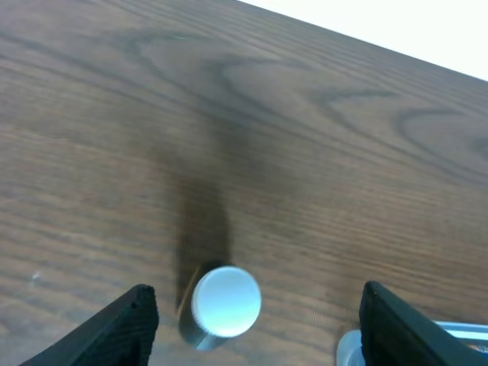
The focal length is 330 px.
Question: Along the line the hand is pointing, how far ahead of the fingertips does the white cap lie? Measure in millimetres. A rough figure will do. Format: JSON
Answer: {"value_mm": 37}

Question: For this frame, decide whether the end effector is aligned with the white cap to within 20 mm. Format: JSON
Answer: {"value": false}

